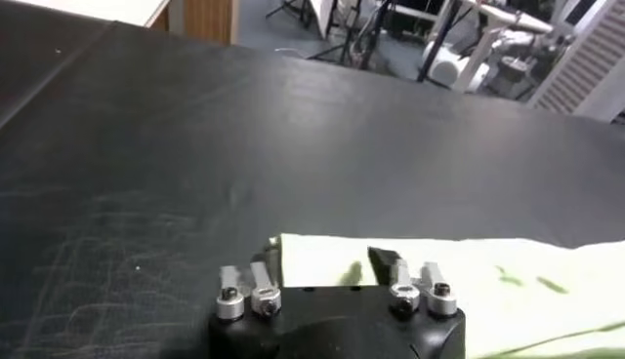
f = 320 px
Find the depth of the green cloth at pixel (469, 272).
25.7 centimetres
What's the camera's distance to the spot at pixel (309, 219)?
26.8 centimetres
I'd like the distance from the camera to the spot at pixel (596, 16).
127.1 centimetres
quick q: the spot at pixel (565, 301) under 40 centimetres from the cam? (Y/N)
Y
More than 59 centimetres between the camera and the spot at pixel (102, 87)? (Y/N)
N
